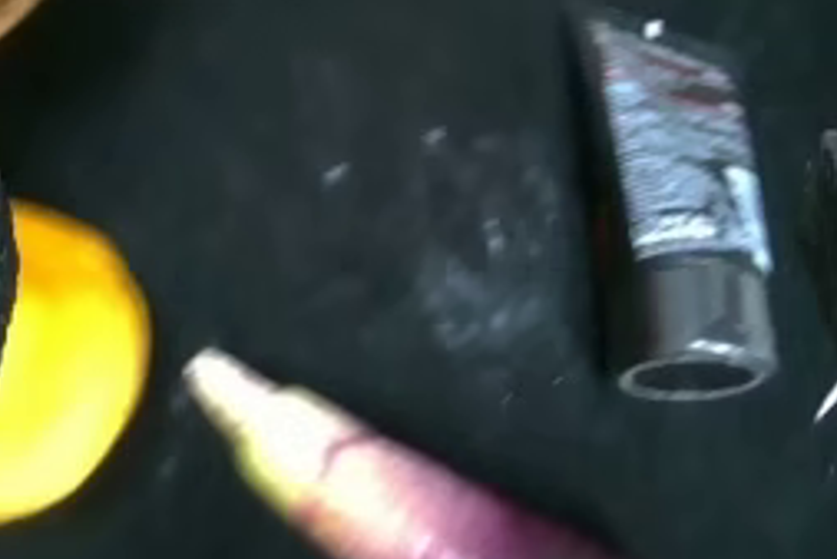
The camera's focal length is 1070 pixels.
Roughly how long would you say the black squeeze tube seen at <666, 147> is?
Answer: roughly 13.0cm
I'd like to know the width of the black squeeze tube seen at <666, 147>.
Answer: roughly 5.0cm
